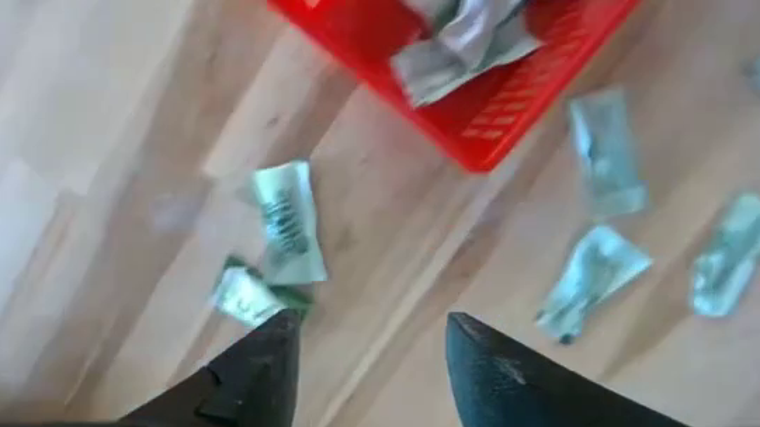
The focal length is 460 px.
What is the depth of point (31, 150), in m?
0.236
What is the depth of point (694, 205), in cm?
22.4
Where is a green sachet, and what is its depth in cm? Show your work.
Location: (750, 226)
Edges: (709, 241), (753, 269)
Size in the image = sqrt((753 - 709)^2 + (269 - 241)^2) = 52 px
Actual size ≈ 2.5 cm
Distance from the camera = focal length * actual size / size in the image = 460 * 2.5 / 52 = 22.1 cm
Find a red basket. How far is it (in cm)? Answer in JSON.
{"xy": [485, 114], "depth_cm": 20.5}
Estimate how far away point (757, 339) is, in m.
0.234
